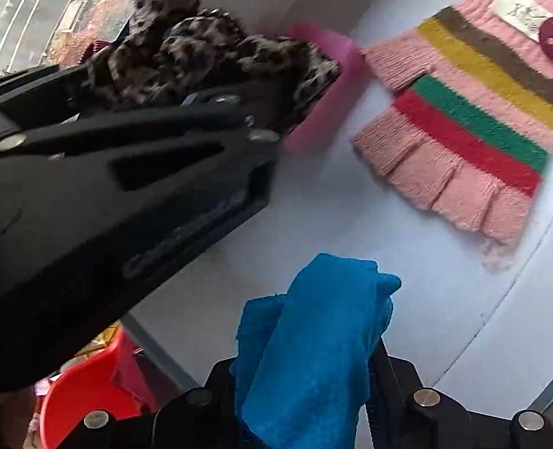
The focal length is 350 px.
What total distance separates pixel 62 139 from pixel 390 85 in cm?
15.7

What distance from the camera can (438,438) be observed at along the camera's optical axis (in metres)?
0.055

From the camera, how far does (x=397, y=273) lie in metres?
0.168

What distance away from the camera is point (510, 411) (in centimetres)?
13.0

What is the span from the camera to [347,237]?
0.178 metres

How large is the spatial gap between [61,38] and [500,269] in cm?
338.0

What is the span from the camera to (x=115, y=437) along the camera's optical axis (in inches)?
2.42

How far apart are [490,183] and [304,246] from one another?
103mm

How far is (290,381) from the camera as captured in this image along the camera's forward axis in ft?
0.224

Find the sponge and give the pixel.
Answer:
(327, 94)

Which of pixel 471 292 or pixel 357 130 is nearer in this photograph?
pixel 471 292

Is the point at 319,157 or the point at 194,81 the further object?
the point at 319,157

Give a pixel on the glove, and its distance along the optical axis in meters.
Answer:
[473, 105], 0.151 meters

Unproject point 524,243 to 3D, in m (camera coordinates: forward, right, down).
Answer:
(0.141, 0.123, 0.008)

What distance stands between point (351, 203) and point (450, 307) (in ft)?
0.246

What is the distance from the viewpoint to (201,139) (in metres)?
0.079

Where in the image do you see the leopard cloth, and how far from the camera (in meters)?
(193, 48), 0.111 meters

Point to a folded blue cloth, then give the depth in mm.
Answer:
[311,364], 69 mm

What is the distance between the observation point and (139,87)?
10.8cm

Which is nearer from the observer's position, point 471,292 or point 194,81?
point 194,81

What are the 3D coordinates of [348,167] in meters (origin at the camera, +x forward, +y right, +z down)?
(0.178, 0.038, -0.030)
